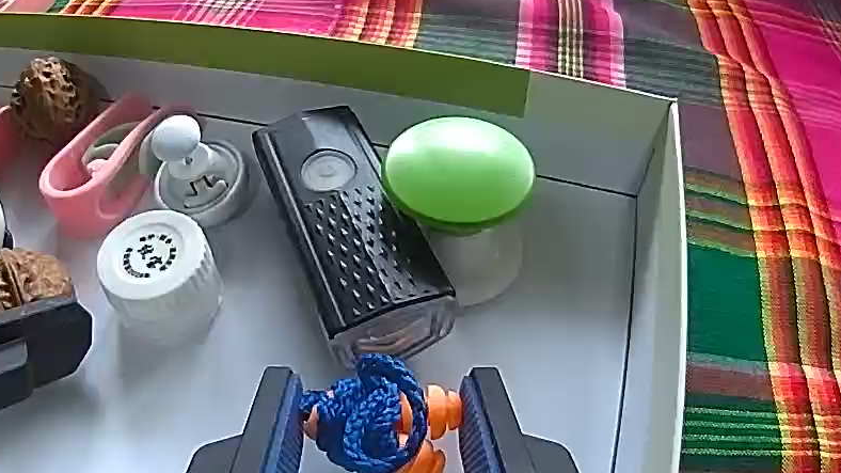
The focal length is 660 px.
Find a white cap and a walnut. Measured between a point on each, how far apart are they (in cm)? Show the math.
White cap: at (156, 266), depth: about 13.9 cm
Walnut: at (19, 276), depth: about 13.3 cm
Gap in the image plane: about 3.2 cm
Depth gap = 13.9 - 13.3 = 0.6 cm
Distance = sqrt(gap in the image plane^2 + depth gap^2) = sqrt(3.2^2 + 0.6^2) = 3.3 cm
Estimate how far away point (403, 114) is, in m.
0.174
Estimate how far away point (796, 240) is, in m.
0.159
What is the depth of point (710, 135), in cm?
19.1
